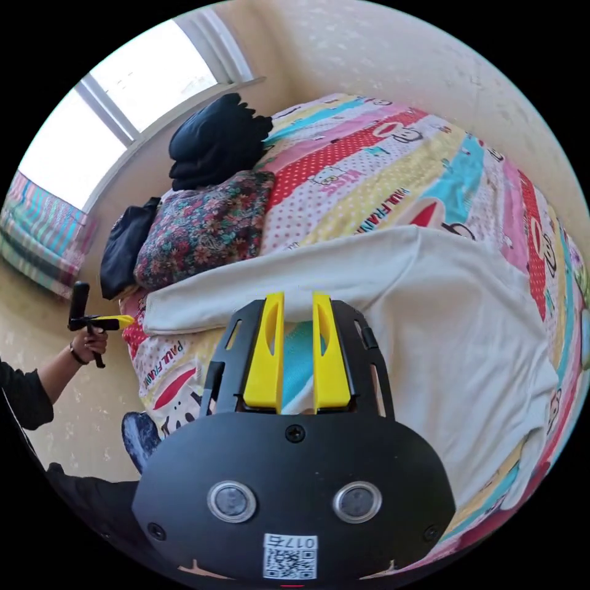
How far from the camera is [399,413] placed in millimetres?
199

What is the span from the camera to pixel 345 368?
0.231 ft

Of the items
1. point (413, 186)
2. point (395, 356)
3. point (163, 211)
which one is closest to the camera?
point (395, 356)

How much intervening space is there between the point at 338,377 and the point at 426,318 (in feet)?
0.82

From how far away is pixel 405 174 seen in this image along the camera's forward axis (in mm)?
326

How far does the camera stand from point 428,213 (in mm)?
282

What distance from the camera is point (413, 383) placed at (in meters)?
0.21

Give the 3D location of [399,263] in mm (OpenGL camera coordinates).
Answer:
(175, 64, -253)

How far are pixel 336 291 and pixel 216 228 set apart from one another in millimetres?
299

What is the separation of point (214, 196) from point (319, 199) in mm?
270

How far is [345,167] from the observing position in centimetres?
37.5

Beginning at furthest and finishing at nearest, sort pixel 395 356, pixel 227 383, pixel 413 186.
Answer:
pixel 413 186 > pixel 395 356 > pixel 227 383

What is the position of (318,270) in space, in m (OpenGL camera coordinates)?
(0.042, 0.055, -0.300)

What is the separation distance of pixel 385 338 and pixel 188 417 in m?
0.40

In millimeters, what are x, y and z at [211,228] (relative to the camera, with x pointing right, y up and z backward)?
(-189, 164, -343)

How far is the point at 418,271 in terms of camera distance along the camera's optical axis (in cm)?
23.7

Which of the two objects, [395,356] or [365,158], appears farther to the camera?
[365,158]

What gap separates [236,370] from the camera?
0.227 feet

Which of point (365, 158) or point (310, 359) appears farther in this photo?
point (365, 158)

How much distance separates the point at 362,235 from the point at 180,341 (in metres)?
0.45

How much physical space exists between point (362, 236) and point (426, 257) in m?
0.12

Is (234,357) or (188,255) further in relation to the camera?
(188,255)

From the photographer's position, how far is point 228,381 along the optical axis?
6.5 cm
